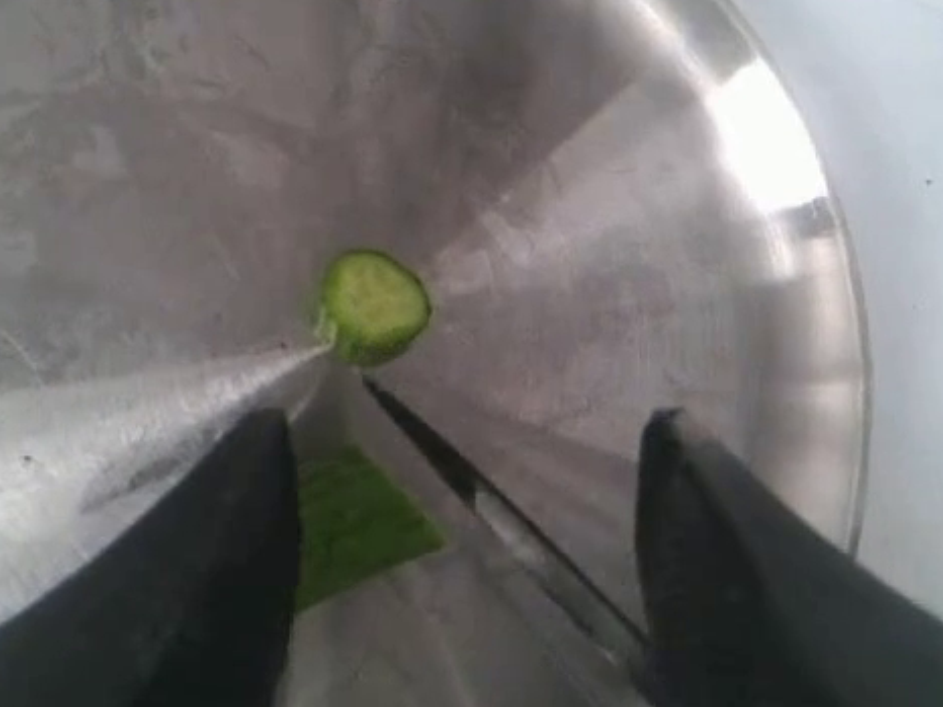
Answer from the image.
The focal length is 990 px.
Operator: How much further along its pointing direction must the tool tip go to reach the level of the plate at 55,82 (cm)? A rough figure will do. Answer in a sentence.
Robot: In the gripper's forward direction, the gap from the tips to the plate at 55,82 measures 11 cm.
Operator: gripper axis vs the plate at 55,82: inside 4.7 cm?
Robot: No.
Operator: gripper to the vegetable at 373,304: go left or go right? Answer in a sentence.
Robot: With respect to the fingers, the vegetable at 373,304 is located on the left.
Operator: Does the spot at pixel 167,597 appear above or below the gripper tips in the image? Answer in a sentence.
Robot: The spot at pixel 167,597 appears below the gripper tips in the image.
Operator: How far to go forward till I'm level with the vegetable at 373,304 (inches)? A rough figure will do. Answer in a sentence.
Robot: In the pointing direction, the distance still to close between the jaws and the vegetable at 373,304 is 3 in.
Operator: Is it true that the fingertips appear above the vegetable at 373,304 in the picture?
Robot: No.
